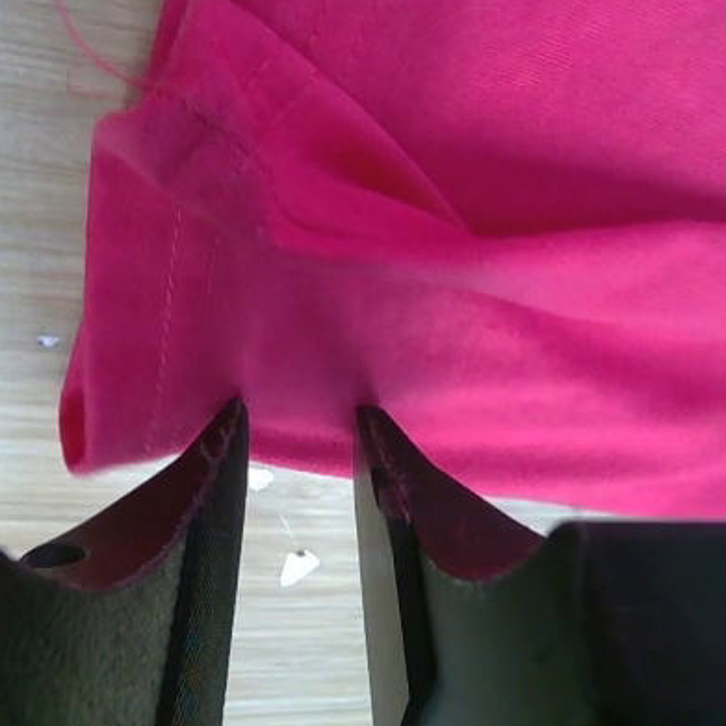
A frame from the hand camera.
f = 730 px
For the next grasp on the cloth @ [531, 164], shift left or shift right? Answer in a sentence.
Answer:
To center on the cloth @ [531, 164], the arm must translate right.
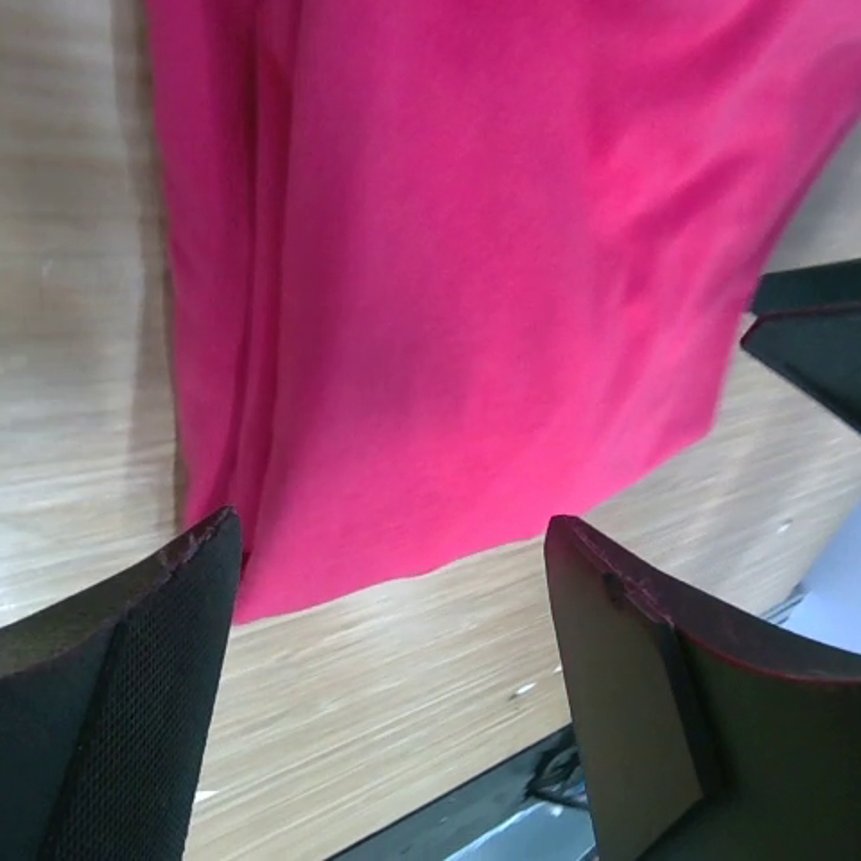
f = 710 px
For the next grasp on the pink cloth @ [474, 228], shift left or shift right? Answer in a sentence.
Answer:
To center on the pink cloth @ [474, 228], the arm must translate right.
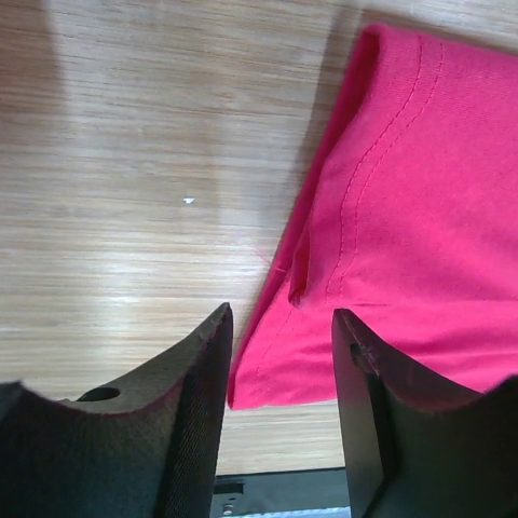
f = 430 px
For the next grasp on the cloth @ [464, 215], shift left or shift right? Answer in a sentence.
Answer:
To center on the cloth @ [464, 215], the arm must translate right.
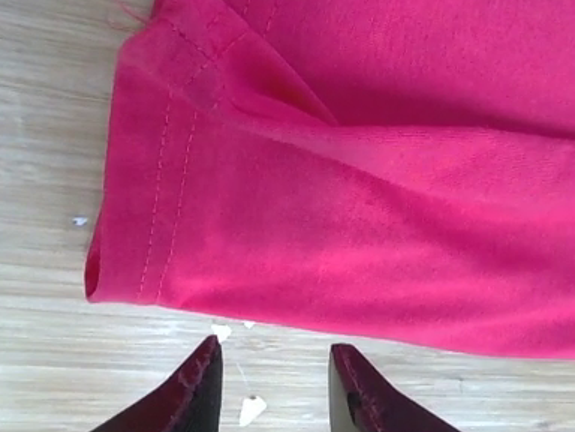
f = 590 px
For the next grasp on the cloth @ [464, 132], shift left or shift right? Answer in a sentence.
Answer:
To center on the cloth @ [464, 132], the arm must translate right.
